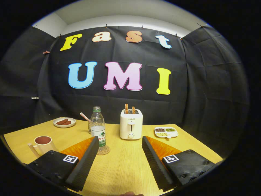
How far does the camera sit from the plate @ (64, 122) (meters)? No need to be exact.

0.52m

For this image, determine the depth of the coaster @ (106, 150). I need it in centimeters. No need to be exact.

30cm

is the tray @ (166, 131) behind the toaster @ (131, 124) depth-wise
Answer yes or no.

yes

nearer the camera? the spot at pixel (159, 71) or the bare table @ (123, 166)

the bare table @ (123, 166)

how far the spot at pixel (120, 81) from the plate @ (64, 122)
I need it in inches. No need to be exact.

24in

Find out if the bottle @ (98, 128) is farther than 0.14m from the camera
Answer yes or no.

yes

